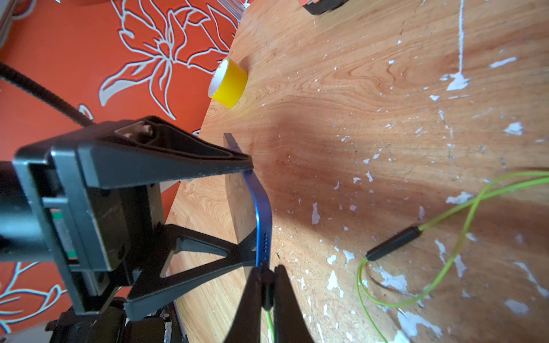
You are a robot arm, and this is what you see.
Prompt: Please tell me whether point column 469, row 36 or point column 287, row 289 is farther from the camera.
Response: point column 469, row 36

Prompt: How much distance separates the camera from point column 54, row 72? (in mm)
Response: 432 mm

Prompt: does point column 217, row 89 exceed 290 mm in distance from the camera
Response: yes

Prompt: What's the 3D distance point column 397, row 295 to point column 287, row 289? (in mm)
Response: 91 mm

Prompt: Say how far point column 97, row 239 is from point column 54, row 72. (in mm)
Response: 570 mm

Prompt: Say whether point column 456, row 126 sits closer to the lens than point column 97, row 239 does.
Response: no

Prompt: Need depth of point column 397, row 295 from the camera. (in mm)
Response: 121 mm

